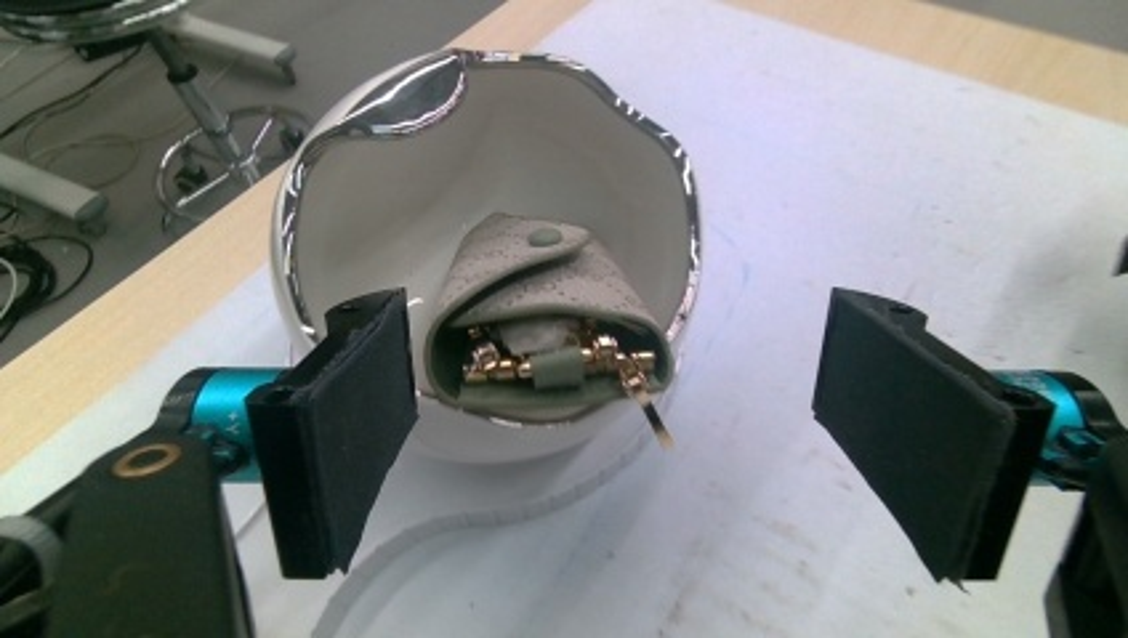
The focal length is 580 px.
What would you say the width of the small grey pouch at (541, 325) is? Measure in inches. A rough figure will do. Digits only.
2

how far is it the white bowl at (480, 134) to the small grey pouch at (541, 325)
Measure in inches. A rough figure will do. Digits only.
4

